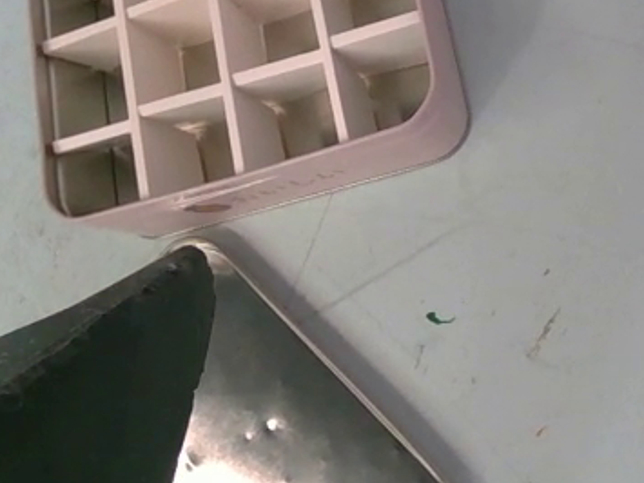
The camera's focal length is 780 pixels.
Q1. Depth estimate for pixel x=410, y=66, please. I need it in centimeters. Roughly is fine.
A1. ~35cm.

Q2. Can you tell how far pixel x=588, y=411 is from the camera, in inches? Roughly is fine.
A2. ~12in.

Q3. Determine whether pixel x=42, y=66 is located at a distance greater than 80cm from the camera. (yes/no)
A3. No.

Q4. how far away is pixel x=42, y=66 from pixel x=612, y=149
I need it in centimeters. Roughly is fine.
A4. ~26cm.

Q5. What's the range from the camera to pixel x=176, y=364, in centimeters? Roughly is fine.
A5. ~14cm.

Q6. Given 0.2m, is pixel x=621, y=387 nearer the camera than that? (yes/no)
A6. No.

